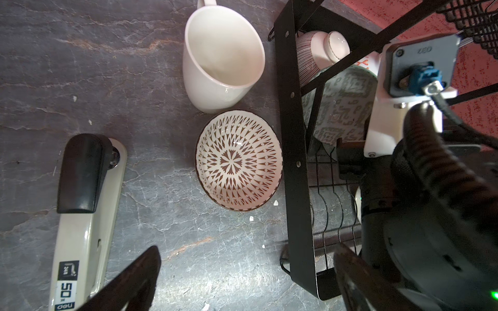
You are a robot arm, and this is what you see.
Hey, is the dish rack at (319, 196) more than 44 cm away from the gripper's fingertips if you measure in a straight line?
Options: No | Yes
No
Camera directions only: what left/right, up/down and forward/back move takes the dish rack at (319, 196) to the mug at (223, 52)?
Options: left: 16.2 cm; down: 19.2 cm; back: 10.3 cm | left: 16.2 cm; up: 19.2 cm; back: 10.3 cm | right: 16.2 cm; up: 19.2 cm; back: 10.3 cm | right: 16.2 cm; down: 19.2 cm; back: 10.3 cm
left: 16.2 cm; up: 19.2 cm; back: 10.3 cm
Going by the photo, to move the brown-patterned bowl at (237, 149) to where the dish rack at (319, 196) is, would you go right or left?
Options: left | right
right
